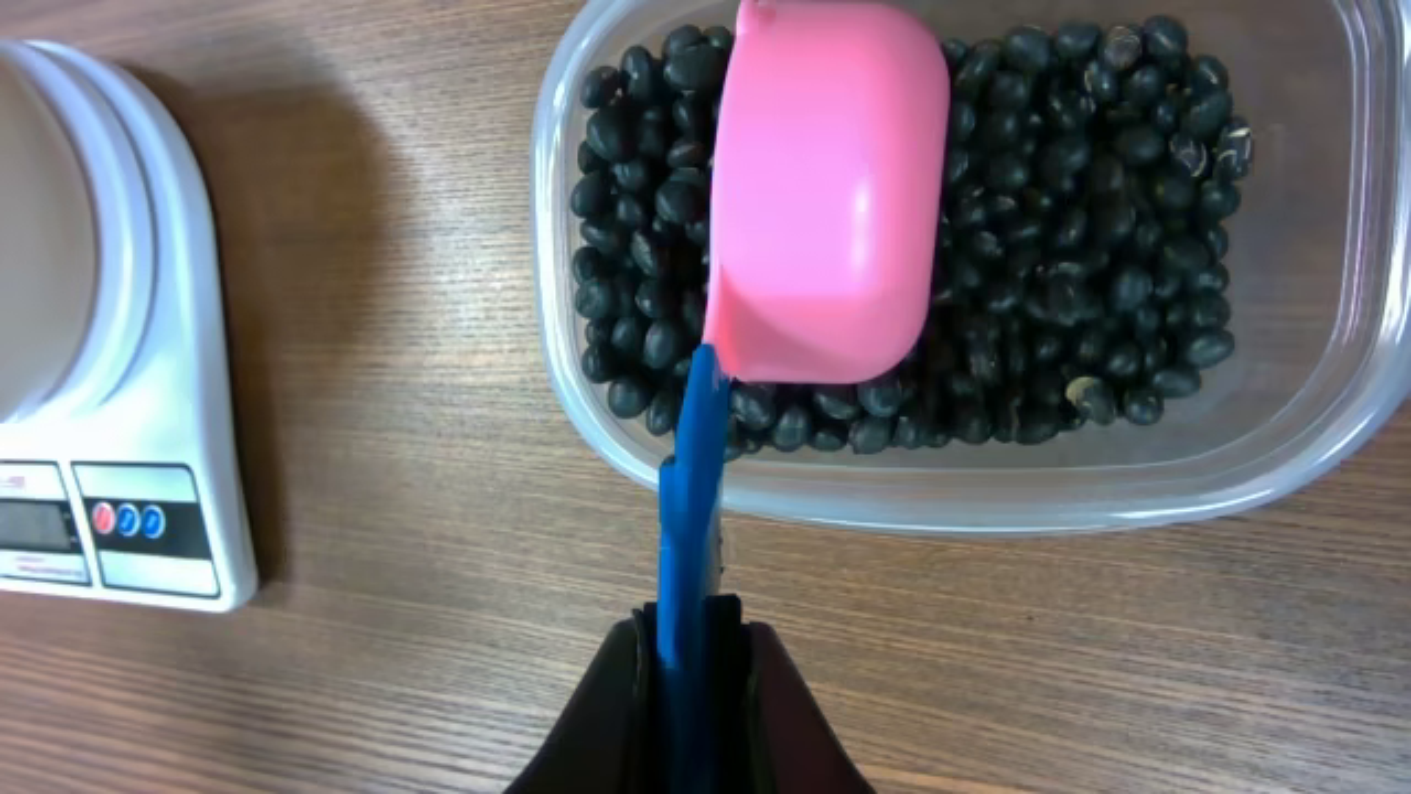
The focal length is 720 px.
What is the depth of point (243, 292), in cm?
27.7
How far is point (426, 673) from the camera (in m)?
0.270
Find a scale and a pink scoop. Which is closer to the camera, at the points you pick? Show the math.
Scale: at (124, 526), depth ≈ 28.1 cm
Pink scoop: at (834, 102), depth ≈ 11.8 cm
Comparison: 11.8 < 28.1
Answer: pink scoop
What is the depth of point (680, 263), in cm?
15.3
